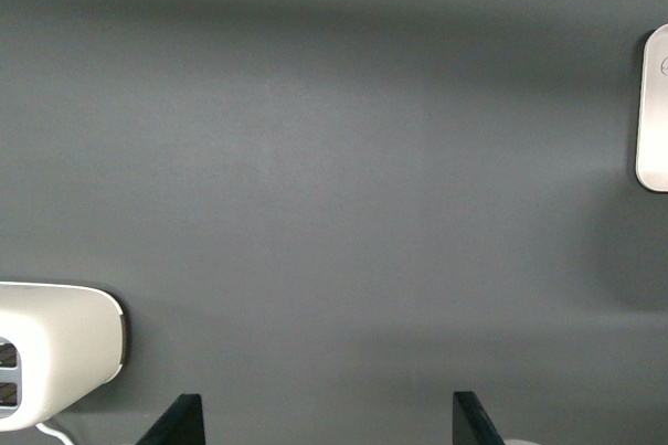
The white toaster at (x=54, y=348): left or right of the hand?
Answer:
left
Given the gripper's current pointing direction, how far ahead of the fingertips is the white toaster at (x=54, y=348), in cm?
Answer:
27.2
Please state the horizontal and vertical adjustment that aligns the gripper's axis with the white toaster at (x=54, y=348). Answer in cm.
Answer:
30.5 to the left, 5.5 down
